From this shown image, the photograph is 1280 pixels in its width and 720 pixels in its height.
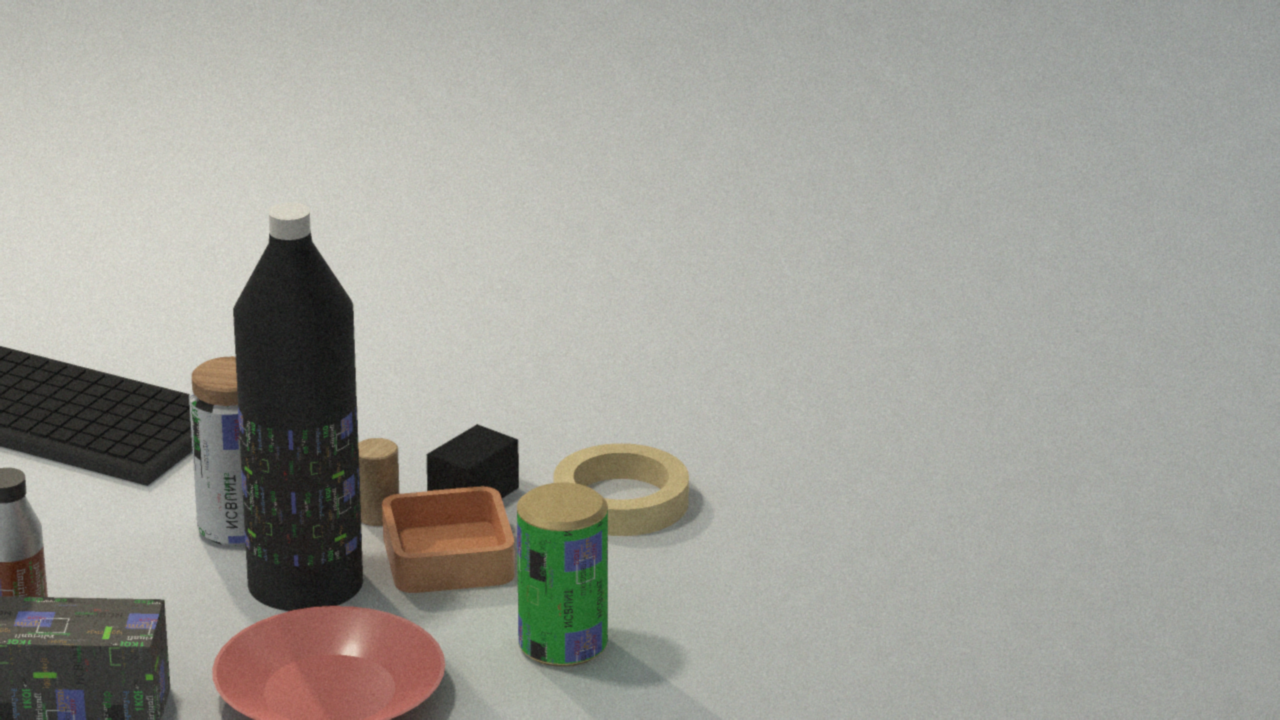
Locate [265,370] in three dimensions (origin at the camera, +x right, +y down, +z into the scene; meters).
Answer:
(-0.271, 0.008, 2.502)

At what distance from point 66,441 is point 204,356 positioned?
0.667ft

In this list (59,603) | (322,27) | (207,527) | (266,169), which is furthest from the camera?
(322,27)

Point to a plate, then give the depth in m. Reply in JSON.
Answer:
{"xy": [328, 666], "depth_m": 2.517}

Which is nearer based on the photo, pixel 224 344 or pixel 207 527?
pixel 207 527

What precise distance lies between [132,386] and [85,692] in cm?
50.2

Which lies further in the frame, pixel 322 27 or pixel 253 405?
pixel 322 27

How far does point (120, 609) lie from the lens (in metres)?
2.45

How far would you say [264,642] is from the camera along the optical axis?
2.52 meters

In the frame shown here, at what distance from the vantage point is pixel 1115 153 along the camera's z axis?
3.36 metres

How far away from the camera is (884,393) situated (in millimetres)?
2910

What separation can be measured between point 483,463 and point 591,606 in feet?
0.79

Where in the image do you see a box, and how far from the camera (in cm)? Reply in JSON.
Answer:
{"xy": [475, 462], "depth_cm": 270.5}

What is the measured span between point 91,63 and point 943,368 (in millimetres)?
1061

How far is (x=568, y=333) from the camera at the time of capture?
300.6 centimetres

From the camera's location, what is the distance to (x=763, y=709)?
2477 mm

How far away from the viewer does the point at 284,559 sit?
257.2 centimetres

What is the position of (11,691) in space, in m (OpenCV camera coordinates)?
(-0.441, 0.233, 2.424)

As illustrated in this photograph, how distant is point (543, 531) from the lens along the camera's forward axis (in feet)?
8.11
